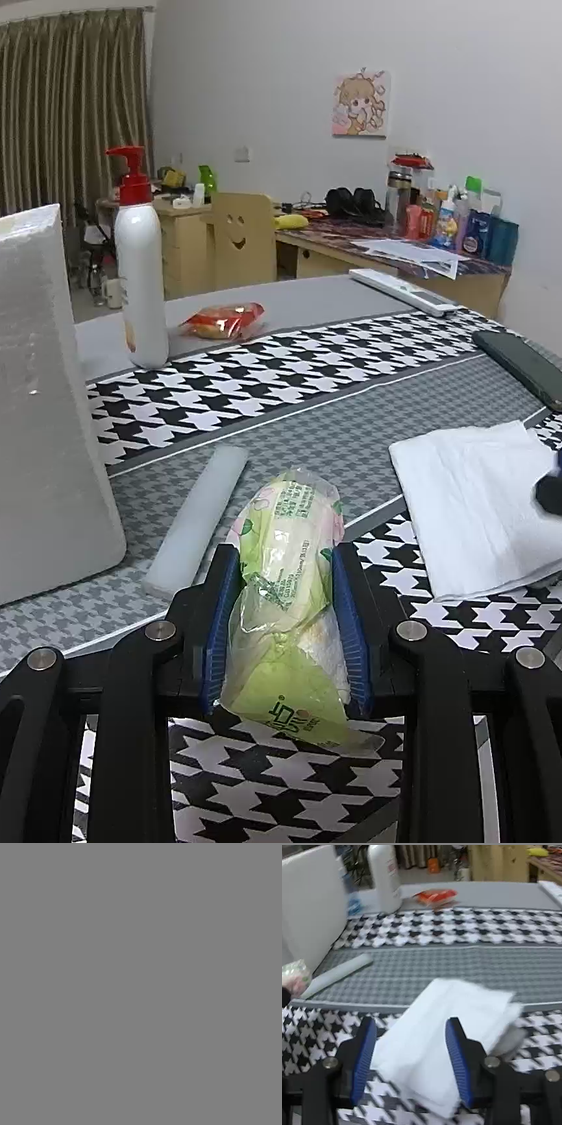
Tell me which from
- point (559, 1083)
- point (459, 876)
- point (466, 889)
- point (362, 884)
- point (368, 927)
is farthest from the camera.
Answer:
point (362, 884)

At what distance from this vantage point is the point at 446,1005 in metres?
0.186

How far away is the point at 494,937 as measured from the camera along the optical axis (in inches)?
11.67

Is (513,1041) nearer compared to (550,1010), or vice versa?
(513,1041)

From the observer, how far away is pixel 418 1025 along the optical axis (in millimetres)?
182

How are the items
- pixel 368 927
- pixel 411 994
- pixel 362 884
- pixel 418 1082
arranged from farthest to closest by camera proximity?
pixel 362 884, pixel 368 927, pixel 411 994, pixel 418 1082

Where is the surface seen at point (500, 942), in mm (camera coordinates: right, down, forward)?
(114, -59, 286)

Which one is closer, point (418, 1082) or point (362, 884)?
point (418, 1082)

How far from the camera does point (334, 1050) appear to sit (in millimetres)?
188

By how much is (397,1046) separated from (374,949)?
0.569 ft

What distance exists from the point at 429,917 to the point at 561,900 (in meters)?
0.283

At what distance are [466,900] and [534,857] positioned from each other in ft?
2.225

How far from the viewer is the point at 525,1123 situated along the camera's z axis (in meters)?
0.122

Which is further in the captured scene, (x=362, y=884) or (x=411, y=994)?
(x=362, y=884)

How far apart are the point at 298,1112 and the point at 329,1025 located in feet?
0.332

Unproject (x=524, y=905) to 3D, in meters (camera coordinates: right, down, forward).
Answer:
(0.212, -0.158, 0.370)

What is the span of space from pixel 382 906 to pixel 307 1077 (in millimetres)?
363

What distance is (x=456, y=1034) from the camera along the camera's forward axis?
0.103 meters

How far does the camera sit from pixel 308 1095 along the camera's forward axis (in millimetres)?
57

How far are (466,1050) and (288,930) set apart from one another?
0.243 m

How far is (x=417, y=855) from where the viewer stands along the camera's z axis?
320.4 cm

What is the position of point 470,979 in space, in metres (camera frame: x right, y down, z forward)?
(0.055, -0.006, 0.239)

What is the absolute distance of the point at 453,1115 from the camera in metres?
0.138
